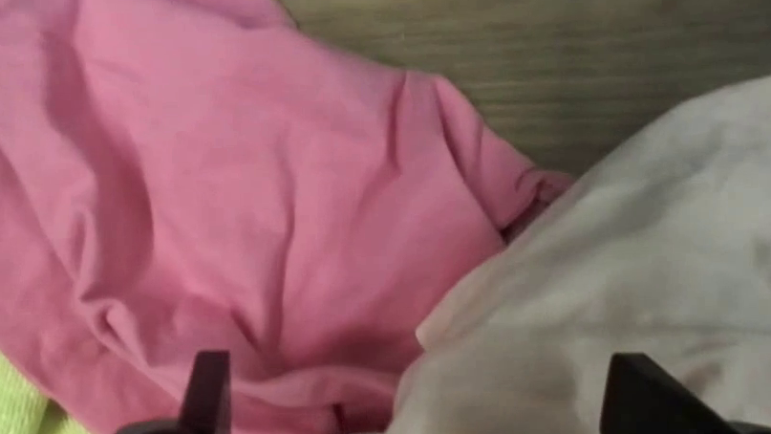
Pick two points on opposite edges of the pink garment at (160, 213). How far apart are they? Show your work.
Actual size ≈ 14.8 cm
Opposite edges: (34, 382), (297, 31)
Size in the image = √((297 − 34)² + (382 − 31)²) = 439 px
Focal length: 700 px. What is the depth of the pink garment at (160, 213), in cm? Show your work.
Distance = focal length × actual size ÷ size in the image = 700 × 14.8 ÷ 439 = 23.6 cm
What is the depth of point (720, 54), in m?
0.249
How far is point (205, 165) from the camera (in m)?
0.236
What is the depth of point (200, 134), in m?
0.235
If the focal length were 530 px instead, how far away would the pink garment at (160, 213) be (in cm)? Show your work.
Distance = focal length × actual size ÷ size in the image = 530 × 14.8 ÷ 439 = 17.9 cm
